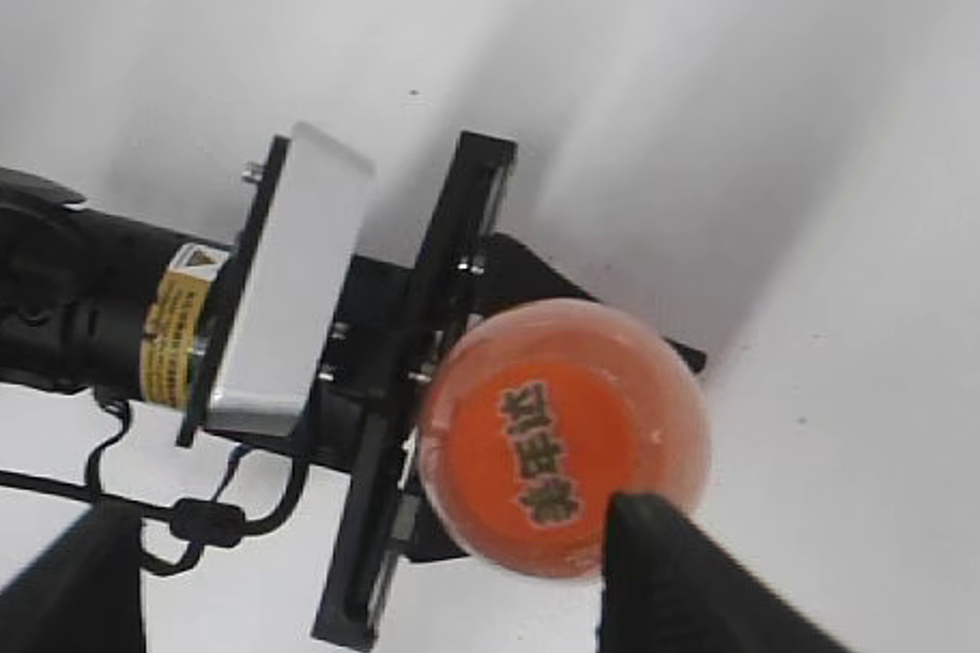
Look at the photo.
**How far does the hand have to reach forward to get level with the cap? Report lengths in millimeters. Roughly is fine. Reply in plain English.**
Only counting the approach direction, the cap is forward of the fingertip plane by 41 millimeters.

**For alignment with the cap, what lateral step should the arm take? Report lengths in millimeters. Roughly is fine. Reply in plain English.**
Centering the tool tip on the cap calls for a sideways translation of 29 millimeters to the right.

